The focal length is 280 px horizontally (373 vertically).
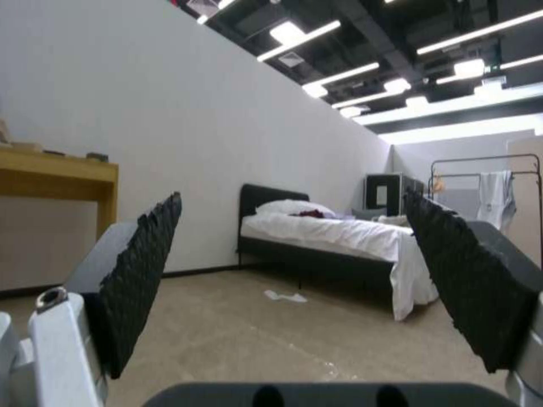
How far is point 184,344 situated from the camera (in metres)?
1.50

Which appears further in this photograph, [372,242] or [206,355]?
[372,242]

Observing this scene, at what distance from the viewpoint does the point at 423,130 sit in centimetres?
830.9

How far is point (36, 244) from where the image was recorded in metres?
2.05

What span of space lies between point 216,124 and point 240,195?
0.72 meters

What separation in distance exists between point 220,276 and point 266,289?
0.62 m

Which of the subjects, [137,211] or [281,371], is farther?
[137,211]

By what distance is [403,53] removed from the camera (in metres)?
6.35

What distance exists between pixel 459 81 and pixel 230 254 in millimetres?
7647

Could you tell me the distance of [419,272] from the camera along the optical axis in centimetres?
219.2

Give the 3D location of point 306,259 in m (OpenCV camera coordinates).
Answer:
(0.336, 0.435, 2.722)

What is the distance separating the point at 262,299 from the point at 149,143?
1563mm

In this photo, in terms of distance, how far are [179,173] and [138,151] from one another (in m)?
0.43

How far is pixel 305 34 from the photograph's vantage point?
5928 mm

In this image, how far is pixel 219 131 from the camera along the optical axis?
324.7 centimetres

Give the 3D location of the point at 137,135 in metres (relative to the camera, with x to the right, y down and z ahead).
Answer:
(-1.281, -0.461, 2.585)

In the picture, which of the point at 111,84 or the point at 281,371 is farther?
the point at 111,84

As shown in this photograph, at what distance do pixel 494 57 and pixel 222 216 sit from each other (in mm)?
7082

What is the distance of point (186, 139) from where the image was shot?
2.94 m

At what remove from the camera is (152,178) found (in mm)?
2693

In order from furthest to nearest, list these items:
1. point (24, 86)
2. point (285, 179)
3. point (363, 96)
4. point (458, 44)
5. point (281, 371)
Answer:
1. point (363, 96)
2. point (458, 44)
3. point (285, 179)
4. point (24, 86)
5. point (281, 371)

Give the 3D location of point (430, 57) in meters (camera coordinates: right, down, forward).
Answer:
(3.891, -2.657, 6.785)

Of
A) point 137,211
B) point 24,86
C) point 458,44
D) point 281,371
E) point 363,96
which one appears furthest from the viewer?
point 363,96
